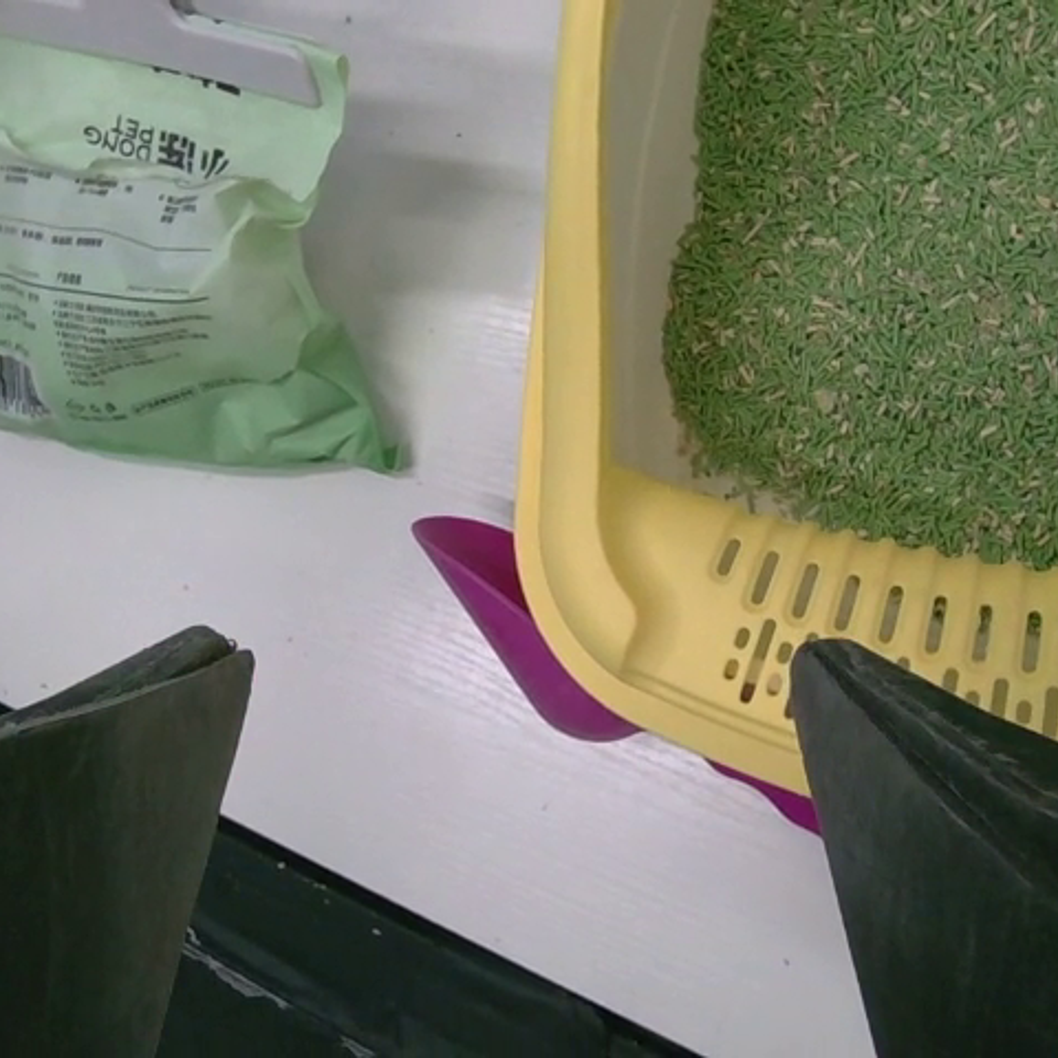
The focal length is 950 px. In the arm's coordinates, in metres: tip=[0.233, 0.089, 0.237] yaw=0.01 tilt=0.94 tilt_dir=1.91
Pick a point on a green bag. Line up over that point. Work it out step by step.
Green bag: at (89, 186)
Where the gripper would land: (718, 587)
Offset right in the picture ≈ -0.252 m
Offset up in the picture ≈ 0.153 m
Picture right, in the arm's axes = (cos(yaw), sin(yaw)) = (cos(0.01), sin(0.01)) = (1.000, 0.010)
Picture up, in the arm's axes = (-sin(yaw), cos(yaw)) = (-0.010, 1.000)
Move = offset right × picture right + offset up × picture up = -0.252 × (1.000, 0.010) + 0.153 × (-0.010, 1.000) = (-0.254, 0.150) m
Goal = tip + move = (0.233, 0.089) + (-0.254, 0.150) = (-0.021, 0.239) m
Distance to move = √((-0.254)² + 0.150²) = 0.295 m
Lined up before the move (within 0.02 m)? 0.295 ≥ 0.02, so no
